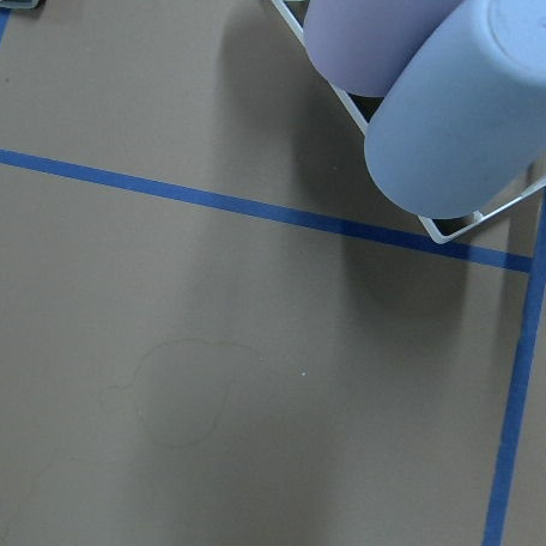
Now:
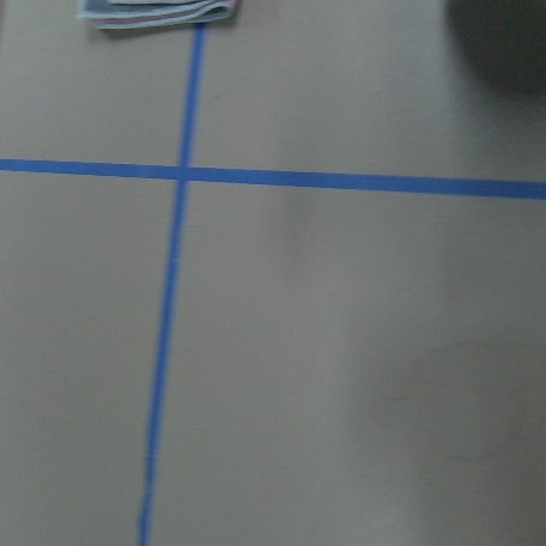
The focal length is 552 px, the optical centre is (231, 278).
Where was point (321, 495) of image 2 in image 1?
[36, 483]
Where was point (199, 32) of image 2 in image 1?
[4, 18]
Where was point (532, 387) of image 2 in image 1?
[240, 386]
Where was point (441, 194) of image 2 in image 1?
[191, 203]
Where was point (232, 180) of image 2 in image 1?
[6, 161]
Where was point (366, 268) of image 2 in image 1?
[116, 262]
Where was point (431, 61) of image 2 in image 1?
[201, 86]
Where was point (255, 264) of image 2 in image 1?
[13, 245]
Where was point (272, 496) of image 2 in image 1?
out of view
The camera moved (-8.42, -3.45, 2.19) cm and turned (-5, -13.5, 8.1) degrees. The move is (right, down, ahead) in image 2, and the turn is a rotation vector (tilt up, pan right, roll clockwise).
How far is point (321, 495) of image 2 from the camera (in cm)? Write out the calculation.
In image 1: (36, 483)
Lens distortion: small
Corrected for the turn = (36, 483) rotated by (5, 13.5, -8.1) degrees = (201, 436)
Disparity in x = 201 − 321 = -120 px
Pixels from centre = 201 − 231 = -30 px
Depth = (focal length × move right − pixels from centre × move ahead) ÷ disparity = (552 × (-8.42) − (-30) × 2.19) ÷ (-120) = (-4647.84 − (-65.7)) ÷ (-120) = -4582.14 ÷ (-120) = 38.2 cm
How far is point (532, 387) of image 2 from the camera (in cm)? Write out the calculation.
In image 1: (240, 386)
Lens distortion: small
Corrected for the turn = (240, 386) rotated by (5, 13.5, -8.1) degrees = (384, 328)
Disparity in x = 384 − 532 = -148 px
Pixels from centre = 384 − 231 = 153 px
Depth = (focal length × move right − pixels from centre × move ahead) ÷ disparity = (552 × (-8.42) − 153 × 2.19) ÷ (-148) = (-4647.84 − 335.07) ÷ (-148) = -4982.91 ÷ (-148) = 33.7 cm
